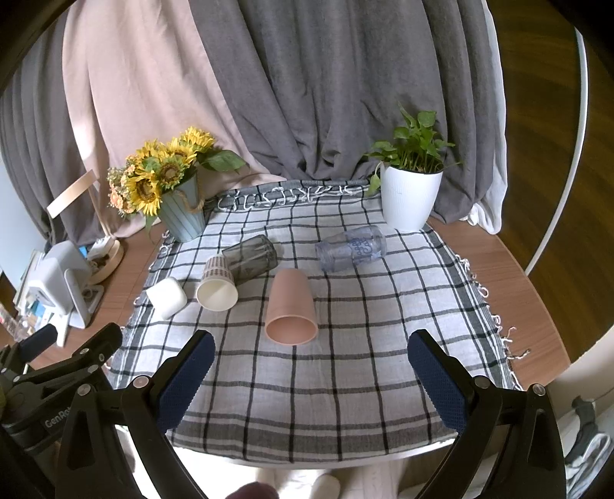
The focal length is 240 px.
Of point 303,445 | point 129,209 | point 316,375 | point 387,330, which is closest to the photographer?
point 303,445

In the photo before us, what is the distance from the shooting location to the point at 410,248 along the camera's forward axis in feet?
1.573

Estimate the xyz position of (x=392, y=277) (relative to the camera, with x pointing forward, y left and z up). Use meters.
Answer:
(0.430, -0.156, -0.026)

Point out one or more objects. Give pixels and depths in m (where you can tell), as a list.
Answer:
- white cup (166, 297): 0.371 m
- white plant pot (410, 199): 0.453 m
- pink cup (291, 307): 0.318 m
- sunflower vase (181, 210): 0.505 m
- dark glass (251, 255)
- clear tumbler (351, 247)

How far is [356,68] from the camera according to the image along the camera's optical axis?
398mm

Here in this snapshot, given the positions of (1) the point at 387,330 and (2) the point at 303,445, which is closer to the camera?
(2) the point at 303,445

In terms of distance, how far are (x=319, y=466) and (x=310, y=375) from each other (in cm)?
13.6

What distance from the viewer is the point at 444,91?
1.194 ft

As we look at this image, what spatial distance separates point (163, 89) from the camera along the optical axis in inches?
15.74

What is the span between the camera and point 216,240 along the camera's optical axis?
0.561 meters

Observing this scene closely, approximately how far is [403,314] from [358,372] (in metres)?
0.128

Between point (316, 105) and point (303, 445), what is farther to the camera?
point (316, 105)

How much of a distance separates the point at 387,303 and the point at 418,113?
434 mm

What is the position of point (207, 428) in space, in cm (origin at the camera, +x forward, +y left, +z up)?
(25.3, 14.8, -23.5)

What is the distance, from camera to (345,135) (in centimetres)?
49.9

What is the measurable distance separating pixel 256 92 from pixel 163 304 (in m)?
0.490

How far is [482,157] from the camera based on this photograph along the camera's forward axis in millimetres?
405

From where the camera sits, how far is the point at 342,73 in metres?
0.382
